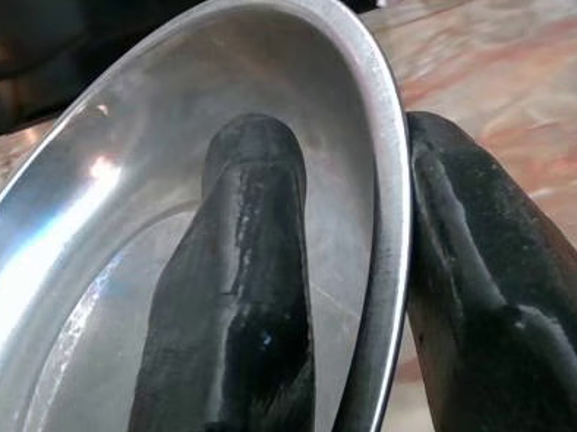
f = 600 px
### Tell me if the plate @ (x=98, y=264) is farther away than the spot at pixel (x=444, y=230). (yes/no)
Yes

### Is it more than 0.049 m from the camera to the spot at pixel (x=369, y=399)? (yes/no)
Yes

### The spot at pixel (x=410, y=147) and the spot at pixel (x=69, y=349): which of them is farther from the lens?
The spot at pixel (x=69, y=349)

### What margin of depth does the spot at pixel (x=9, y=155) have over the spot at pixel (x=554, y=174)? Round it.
0.45 m

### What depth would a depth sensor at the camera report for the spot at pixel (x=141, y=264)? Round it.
0.20 m

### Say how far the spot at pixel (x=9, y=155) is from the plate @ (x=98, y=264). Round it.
0.67 m

